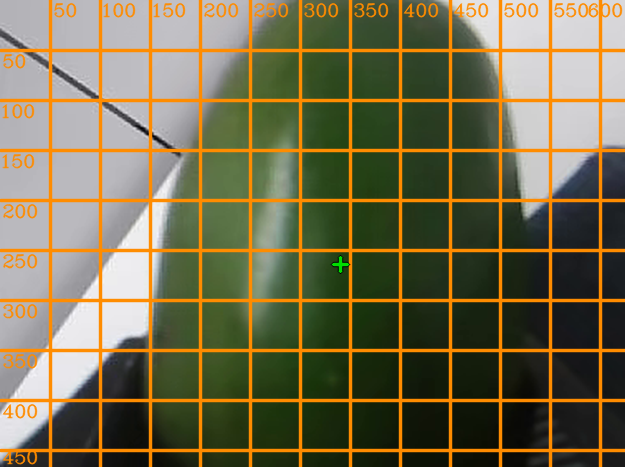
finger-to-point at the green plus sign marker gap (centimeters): 4.2
